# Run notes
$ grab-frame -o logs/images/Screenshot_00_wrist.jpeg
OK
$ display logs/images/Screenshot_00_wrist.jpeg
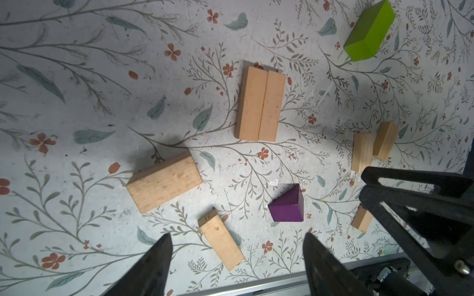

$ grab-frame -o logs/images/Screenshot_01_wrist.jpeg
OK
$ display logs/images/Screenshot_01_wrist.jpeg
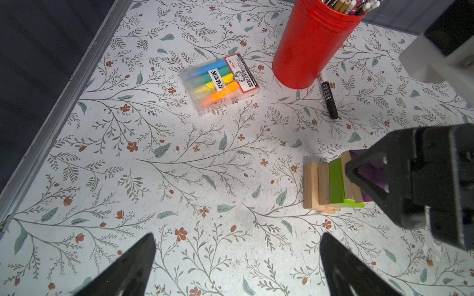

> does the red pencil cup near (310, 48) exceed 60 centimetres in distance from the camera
no
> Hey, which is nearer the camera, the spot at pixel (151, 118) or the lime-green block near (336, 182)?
the lime-green block near (336, 182)
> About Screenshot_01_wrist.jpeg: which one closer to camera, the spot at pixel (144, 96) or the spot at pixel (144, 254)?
the spot at pixel (144, 254)
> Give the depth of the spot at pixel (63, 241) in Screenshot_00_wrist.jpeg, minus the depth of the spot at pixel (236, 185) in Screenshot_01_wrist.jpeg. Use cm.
-13.8 centimetres
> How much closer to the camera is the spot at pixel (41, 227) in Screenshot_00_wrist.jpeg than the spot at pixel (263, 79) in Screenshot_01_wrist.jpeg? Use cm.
22.6 centimetres
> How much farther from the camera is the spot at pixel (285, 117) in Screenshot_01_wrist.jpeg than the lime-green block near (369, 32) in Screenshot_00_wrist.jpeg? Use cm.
13.5 centimetres
